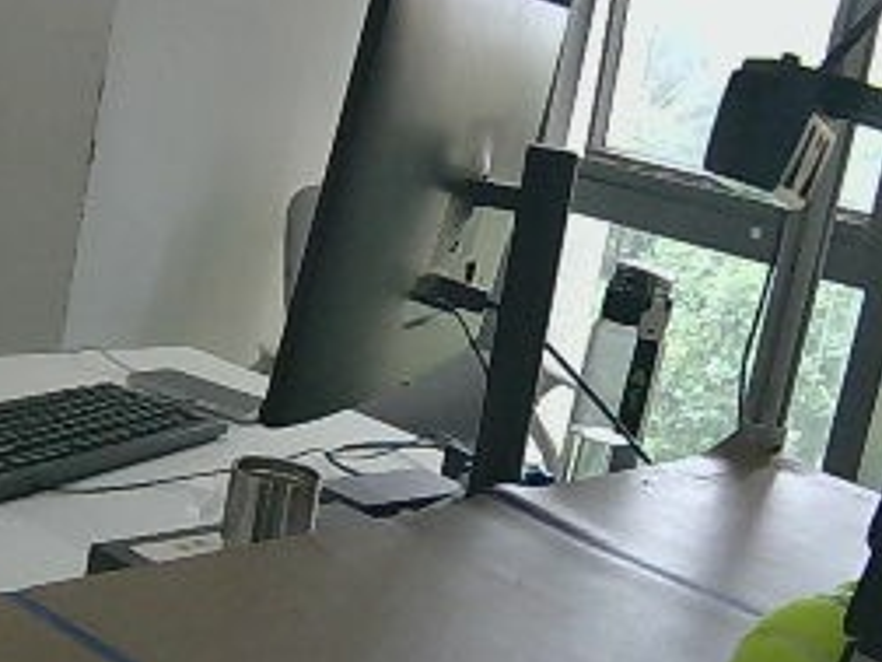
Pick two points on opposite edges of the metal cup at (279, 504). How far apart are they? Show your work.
Real size ≈ 5.4 cm
Edge pixels: (225, 497), (312, 509)
Apparent size = √((312 − 225)² + (509 − 497)²) = 88 px
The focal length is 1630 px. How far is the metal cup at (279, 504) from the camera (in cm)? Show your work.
Depth = focal length × real size / apparent size = 1630 × 5.4 / 88 = 100.0 cm
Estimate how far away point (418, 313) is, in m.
1.250
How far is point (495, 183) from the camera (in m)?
1.299
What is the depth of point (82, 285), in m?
2.487
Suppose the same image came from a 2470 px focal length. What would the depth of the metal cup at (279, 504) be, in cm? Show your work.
Depth = focal length × real size / apparent size = 2470 × 5.4 / 88 = 151.6 cm
